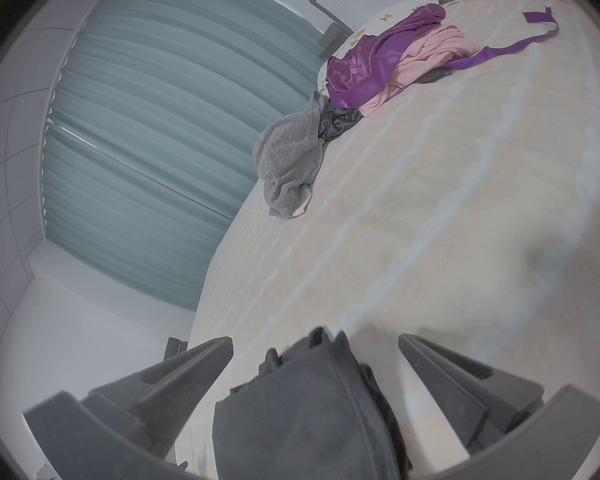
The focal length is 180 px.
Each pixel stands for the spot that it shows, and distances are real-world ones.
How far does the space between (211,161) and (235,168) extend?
0.647ft

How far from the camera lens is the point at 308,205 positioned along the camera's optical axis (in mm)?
296

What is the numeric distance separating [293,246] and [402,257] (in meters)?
0.176

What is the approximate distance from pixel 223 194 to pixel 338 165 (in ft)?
4.693

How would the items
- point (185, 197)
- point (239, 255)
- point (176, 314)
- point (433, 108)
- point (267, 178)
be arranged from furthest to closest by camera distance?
1. point (176, 314)
2. point (185, 197)
3. point (239, 255)
4. point (267, 178)
5. point (433, 108)

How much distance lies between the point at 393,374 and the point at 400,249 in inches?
3.42

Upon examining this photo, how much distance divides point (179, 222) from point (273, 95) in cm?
134.6

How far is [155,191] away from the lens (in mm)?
1347

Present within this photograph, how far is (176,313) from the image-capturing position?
6.830ft

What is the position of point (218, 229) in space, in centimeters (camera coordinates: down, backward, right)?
(-10.7, -165.7, -76.6)

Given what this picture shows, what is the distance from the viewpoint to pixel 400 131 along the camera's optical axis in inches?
7.21

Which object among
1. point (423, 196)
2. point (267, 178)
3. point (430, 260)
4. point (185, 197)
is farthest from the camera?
point (185, 197)

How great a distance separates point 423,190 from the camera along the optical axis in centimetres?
12.7

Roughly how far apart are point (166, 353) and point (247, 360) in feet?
7.773

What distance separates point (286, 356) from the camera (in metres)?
0.160

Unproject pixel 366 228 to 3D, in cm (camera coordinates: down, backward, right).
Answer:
(-1.1, -16.5, 6.3)

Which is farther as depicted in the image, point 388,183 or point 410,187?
point 388,183

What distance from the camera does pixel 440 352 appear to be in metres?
0.056

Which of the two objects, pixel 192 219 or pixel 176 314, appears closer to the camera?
pixel 192 219

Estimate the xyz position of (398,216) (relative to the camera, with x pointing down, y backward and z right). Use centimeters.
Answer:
(-2.0, -13.9, 8.2)

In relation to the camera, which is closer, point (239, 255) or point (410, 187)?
point (410, 187)

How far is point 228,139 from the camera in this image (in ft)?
4.100

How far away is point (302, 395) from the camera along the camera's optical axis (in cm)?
11.5
